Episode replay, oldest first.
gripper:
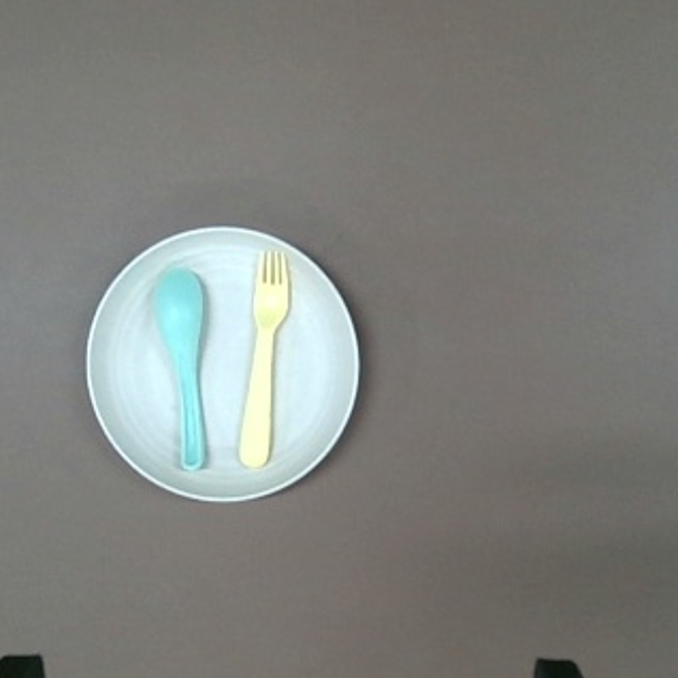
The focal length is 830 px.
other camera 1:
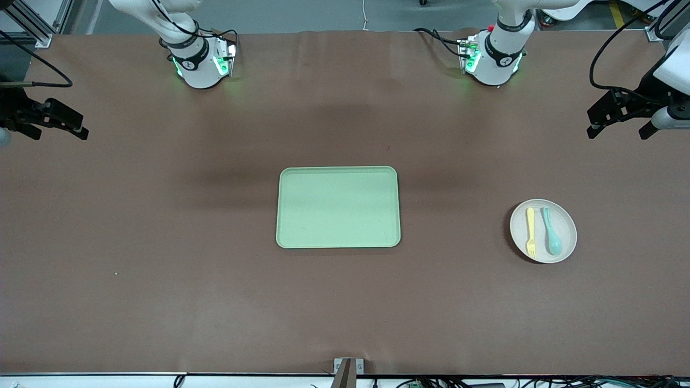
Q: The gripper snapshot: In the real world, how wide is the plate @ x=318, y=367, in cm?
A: Roughly 19.8 cm.
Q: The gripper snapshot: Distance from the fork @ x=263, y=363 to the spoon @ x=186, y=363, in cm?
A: Roughly 5.5 cm.
